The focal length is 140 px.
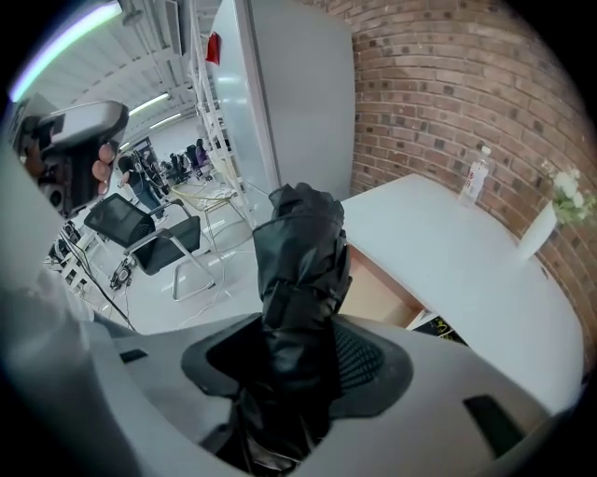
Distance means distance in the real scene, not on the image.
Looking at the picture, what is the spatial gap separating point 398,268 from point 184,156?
218.85 inches

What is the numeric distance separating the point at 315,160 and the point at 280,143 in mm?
197

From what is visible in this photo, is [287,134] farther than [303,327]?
Yes

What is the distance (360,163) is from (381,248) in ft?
2.376

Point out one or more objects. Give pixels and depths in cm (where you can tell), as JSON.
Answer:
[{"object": "umbrella", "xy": [300, 260], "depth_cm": 9.6}, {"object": "drawer", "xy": [378, 290], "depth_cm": 40.1}, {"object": "bottle", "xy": [473, 176]}]

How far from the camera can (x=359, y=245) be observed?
0.264 metres

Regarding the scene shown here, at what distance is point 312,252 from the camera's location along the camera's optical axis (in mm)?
98

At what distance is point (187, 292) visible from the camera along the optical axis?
3.284 ft

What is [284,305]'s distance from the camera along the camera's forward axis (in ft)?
0.293

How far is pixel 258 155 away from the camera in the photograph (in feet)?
1.521

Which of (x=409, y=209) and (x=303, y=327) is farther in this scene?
(x=409, y=209)

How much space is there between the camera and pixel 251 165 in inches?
22.68

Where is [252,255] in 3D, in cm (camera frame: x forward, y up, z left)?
(124.4, -12.8, 41.5)

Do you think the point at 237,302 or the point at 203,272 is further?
the point at 203,272

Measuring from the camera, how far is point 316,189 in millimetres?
688

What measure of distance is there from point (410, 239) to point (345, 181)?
0.644 m

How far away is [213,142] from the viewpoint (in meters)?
1.245

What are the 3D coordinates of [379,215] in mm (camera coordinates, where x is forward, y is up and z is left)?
(320, 65, -202)
